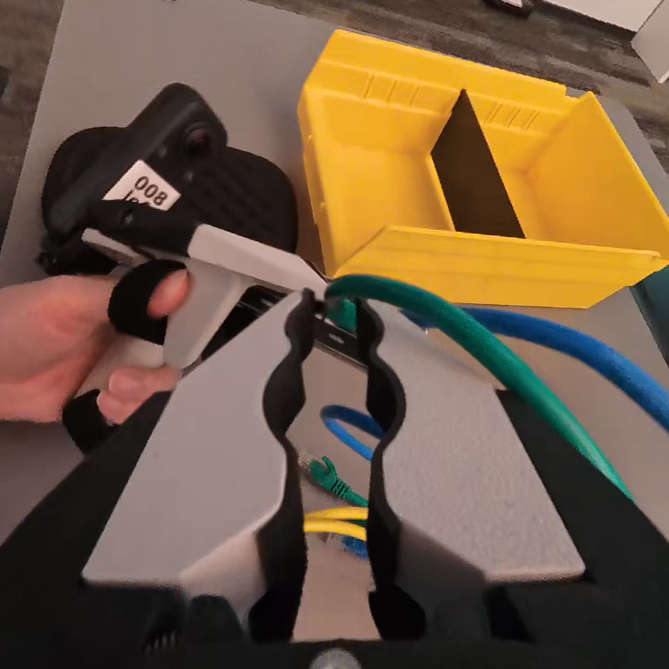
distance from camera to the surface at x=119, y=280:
227 millimetres.
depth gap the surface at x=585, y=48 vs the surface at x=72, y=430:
2526 millimetres.
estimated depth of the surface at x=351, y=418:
224 millimetres.
